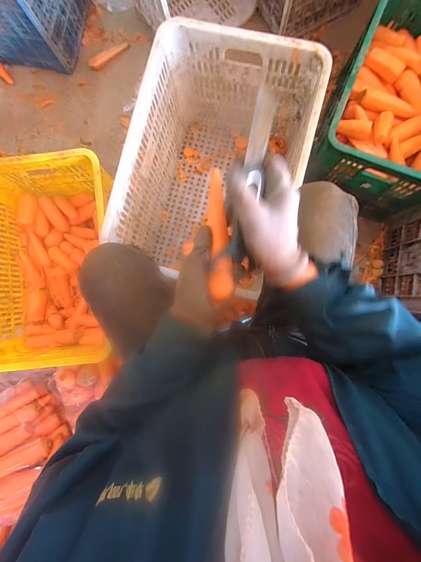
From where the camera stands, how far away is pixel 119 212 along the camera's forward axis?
1.893 ft

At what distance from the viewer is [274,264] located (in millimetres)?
255

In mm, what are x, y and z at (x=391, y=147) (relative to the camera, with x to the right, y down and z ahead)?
(532, -392, 684)

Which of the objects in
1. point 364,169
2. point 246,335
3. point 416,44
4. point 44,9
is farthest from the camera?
point 44,9

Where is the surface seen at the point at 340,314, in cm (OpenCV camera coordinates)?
(14.0, 3.6, 24.9)

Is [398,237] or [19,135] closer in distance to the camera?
[398,237]

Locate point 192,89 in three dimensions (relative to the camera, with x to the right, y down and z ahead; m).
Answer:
(-0.061, -0.652, 0.789)

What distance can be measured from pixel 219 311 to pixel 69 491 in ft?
0.712

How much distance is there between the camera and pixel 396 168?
582 mm

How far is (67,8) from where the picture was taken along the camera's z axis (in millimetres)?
903

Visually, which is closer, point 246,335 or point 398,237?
point 246,335

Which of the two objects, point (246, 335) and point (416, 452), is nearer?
point (416, 452)

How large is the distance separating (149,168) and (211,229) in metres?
0.497

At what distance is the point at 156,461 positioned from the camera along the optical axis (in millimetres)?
195

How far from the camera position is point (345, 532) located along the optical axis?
0.106m

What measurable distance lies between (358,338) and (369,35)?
0.856m

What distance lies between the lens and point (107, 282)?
1.316ft

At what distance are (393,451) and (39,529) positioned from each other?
26.1 centimetres

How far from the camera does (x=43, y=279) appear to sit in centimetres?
77.3

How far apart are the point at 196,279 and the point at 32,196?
79.2 centimetres

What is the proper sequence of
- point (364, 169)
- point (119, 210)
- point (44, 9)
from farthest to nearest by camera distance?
point (44, 9)
point (364, 169)
point (119, 210)

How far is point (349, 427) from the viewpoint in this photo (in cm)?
18.7

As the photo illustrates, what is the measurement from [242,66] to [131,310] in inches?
28.92
